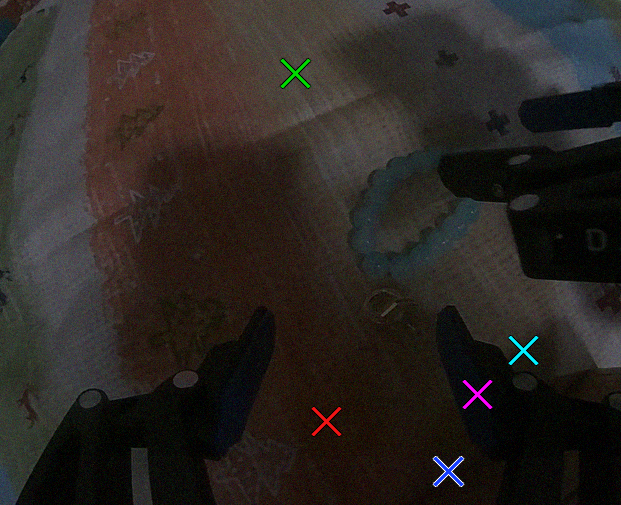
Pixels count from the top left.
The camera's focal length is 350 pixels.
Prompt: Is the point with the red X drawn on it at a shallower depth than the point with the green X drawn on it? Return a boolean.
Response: true

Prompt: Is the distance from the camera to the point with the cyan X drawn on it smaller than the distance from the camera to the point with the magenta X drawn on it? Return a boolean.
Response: false

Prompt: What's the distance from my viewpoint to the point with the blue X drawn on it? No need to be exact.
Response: 12 centimeters

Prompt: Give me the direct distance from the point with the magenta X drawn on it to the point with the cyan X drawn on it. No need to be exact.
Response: 8 centimeters

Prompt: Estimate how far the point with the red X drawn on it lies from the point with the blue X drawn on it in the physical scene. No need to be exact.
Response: 6 centimeters

